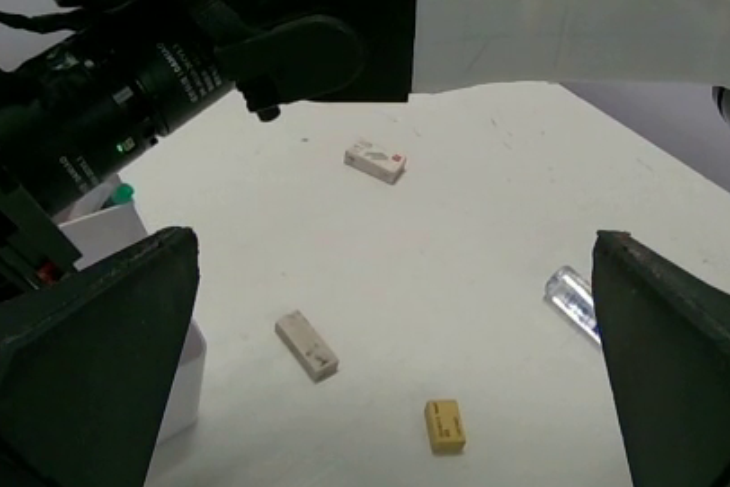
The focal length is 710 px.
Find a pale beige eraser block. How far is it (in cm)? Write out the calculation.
Position in the image: (299, 336)
Opposite edges: (285, 317), (330, 375)
Apparent size = √((330 − 285)² + (375 − 317)²) = 73 px
True size ≈ 5.6 cm
Depth = focal length × true size / apparent size = 710 × 5.6 / 73 = 54.5 cm
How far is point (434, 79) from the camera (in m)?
0.296
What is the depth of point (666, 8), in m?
0.288
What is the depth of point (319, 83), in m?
0.277
